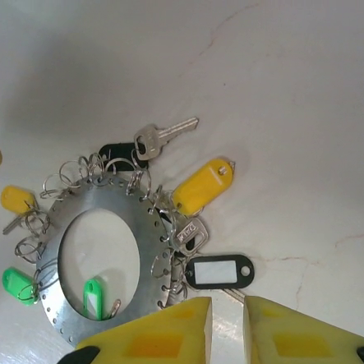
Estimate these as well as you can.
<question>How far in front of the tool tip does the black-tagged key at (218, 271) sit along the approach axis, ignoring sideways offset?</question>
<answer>roughly 3.9 inches</answer>
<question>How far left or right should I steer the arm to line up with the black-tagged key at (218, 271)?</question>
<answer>left 0.2 inches</answer>
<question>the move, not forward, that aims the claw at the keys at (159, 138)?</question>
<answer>left 2.0 inches, up 0.2 inches</answer>
